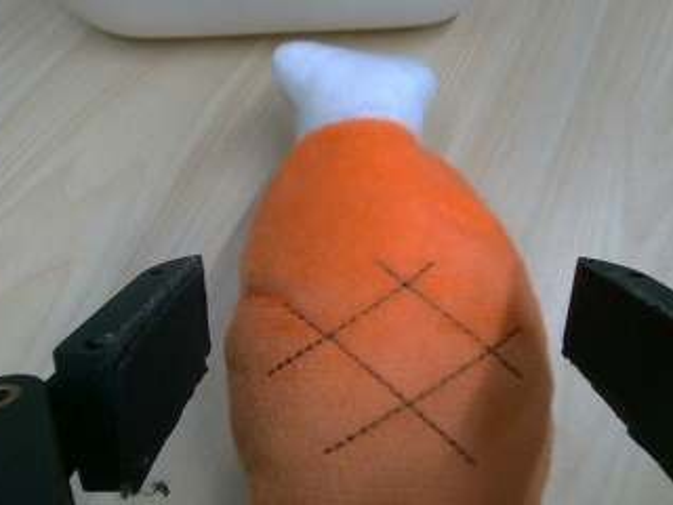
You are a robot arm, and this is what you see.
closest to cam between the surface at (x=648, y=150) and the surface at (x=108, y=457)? The surface at (x=108, y=457)
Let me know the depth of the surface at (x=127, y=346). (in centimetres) 6.6cm
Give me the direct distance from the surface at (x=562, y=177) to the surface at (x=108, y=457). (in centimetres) 16.5cm
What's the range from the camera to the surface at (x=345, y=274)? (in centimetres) 9.6cm
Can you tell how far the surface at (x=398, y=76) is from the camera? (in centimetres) 13.5cm
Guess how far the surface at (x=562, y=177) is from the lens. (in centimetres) 16.7cm
